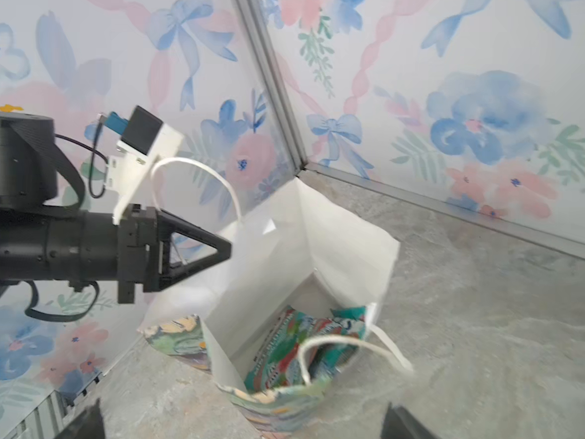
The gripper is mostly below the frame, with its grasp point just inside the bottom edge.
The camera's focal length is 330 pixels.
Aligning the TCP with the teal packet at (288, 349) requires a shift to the right.
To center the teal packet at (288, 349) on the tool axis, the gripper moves 0.062 m to the right and 0.243 m down.
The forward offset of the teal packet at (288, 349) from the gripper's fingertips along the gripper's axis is 0.274 m.
